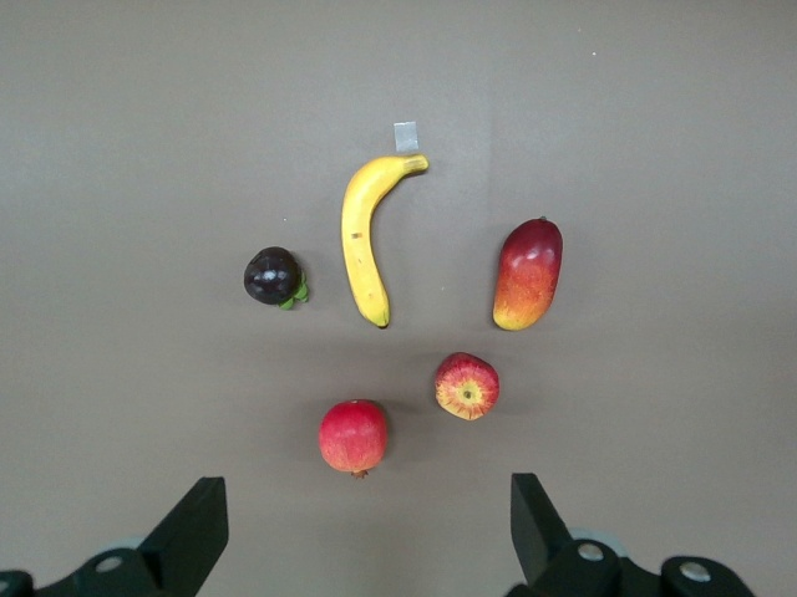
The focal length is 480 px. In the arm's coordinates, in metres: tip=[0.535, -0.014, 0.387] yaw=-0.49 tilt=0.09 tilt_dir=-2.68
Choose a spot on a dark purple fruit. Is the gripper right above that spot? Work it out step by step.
Dark purple fruit: at (272, 276)
Spot straight below the gripper: (411, 303)
Gap right in the picture ≈ -0.142 m
Gap up in the picture ≈ 0.037 m
Picture right, in the arm's axes = (cos(yaw), sin(yaw)) = (cos(-0.49), sin(-0.49)) = (0.882, -0.471)
Picture up, in the arm's axes = (-sin(yaw), cos(yaw)) = (0.471, 0.882)
Move = gap right × picture right + gap up × picture up = -0.142 × (0.882, -0.471) + 0.037 × (0.471, 0.882) = (-0.108, 0.100) m
Goal = tip + move = (0.535, -0.014) + (-0.108, 0.100) = (0.427, 0.086) m
Distance to move = √((-0.108)² + 0.100²) = 0.147 m
Lined up (within 0.02 m)? 0.147 ≥ 0.02, so no
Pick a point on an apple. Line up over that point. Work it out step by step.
Apple: at (466, 379)
Spot straight below the gripper: (411, 303)
Gap right in the picture ≈ 0.060 m
Gap up in the picture ≈ -0.074 m
Picture right, in the arm's axes = (cos(yaw), sin(yaw)) = (cos(-0.49), sin(-0.49)) = (0.882, -0.471)
Picture up, in the arm's axes = (-sin(yaw), cos(yaw)) = (0.471, 0.882)
Move = gap right × picture right + gap up × picture up = 0.060 × (0.882, -0.471) + (-0.074) × (0.471, 0.882) = (0.018, -0.094) m
Goal = tip + move = (0.535, -0.014) + (0.018, -0.094) = (0.553, -0.108) m
Distance to move = √(0.018² + (-0.094)²) = 0.096 m
Lined up before moving (within 0.02 m)? 0.096 ≥ 0.02, so no
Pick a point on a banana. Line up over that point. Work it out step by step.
Banana: at (380, 174)
Spot straight below the gripper: (411, 303)
Gap right in the picture ≈ -0.029 m
Gap up in the picture ≈ 0.141 m
Picture right, in the arm's axes = (cos(yaw), sin(yaw)) = (cos(-0.49), sin(-0.49)) = (0.882, -0.471)
Picture up, in the arm's axes = (-sin(yaw), cos(yaw)) = (0.471, 0.882)
Move = gap right × picture right + gap up × picture up = -0.029 × (0.882, -0.471) + 0.141 × (0.471, 0.882) = (0.041, 0.138) m
Goal = tip + move = (0.535, -0.014) + (0.041, 0.138) = (0.576, 0.124) m
Distance to move = √(0.041² + 0.138²) = 0.144 m
Lined up before moving (within 0.02 m)? 0.144 ≥ 0.02, so no
